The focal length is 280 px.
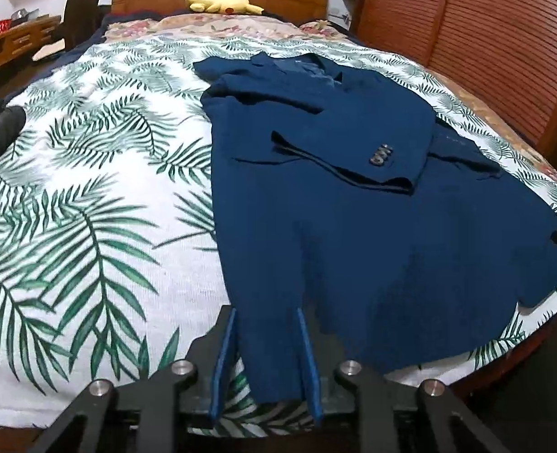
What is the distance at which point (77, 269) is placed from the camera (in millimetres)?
115

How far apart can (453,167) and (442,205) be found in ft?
0.548

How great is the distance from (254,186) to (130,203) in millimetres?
85

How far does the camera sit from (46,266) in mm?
112

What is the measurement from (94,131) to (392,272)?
34.3 cm

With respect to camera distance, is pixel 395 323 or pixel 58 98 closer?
pixel 395 323

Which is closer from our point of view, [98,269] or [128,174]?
[98,269]

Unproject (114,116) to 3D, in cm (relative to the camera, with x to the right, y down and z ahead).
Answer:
(-20.8, -14.5, 29.4)

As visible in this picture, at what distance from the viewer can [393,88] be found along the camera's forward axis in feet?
1.746

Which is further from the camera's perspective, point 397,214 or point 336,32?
point 336,32

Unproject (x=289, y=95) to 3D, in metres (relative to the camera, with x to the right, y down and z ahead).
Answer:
(0.015, -0.177, 0.348)

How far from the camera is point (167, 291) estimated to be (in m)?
0.121

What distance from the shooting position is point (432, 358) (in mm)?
124

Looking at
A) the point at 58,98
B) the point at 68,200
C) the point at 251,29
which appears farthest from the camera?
the point at 251,29

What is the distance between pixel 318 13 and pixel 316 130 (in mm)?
1939

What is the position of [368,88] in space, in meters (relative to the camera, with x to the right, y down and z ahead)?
(0.187, -0.285, 0.505)

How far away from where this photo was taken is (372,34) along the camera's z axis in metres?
1.324

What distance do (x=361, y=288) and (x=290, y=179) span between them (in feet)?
0.340

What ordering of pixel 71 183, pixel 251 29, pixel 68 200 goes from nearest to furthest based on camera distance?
pixel 68 200 → pixel 71 183 → pixel 251 29

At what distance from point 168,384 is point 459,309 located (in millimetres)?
162

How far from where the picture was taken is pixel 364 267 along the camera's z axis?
0.484ft

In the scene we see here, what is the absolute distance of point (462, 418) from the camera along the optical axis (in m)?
0.048

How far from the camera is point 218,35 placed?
0.980m
